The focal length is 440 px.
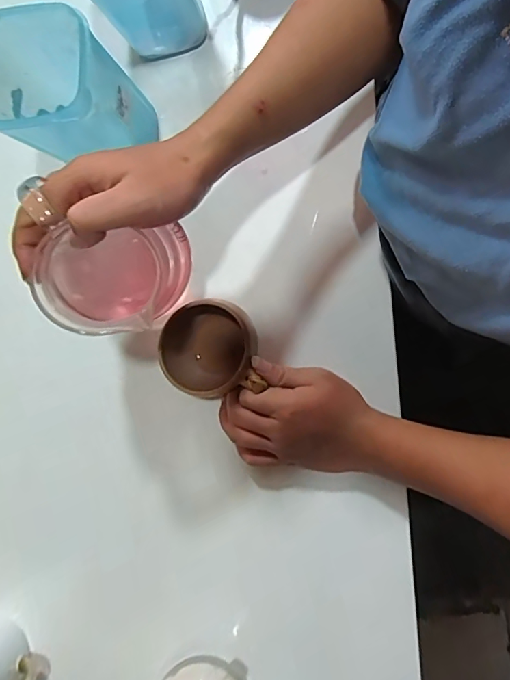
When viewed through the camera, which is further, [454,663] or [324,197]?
[454,663]

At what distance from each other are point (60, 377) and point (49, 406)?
3.8 centimetres

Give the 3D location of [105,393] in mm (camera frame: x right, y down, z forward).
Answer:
(-138, 38, 494)

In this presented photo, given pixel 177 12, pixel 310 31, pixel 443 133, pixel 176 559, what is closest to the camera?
pixel 443 133

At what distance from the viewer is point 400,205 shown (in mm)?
310

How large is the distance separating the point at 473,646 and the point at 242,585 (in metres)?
1.219

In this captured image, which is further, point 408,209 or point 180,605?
point 180,605

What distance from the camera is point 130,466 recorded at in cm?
49.3

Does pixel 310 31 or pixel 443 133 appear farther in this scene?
pixel 310 31

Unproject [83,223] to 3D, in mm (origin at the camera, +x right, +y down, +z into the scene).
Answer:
(-98, -74, 272)

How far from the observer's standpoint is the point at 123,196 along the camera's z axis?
0.272 meters

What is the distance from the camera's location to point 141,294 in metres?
0.505

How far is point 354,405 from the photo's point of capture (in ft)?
1.293

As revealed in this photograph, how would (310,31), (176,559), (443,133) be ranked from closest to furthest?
(443,133) → (310,31) → (176,559)

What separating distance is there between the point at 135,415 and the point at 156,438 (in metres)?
0.030

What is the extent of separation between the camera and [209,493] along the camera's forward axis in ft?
1.570

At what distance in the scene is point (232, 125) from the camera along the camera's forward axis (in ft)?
0.962

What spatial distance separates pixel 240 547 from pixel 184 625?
0.082 meters

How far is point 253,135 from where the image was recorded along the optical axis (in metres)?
0.308

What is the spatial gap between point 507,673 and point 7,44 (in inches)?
67.50

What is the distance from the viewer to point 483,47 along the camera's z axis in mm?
162

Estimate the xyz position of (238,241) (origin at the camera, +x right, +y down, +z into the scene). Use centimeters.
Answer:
(-1.3, -10.8, 45.2)

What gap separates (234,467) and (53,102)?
1.299 feet
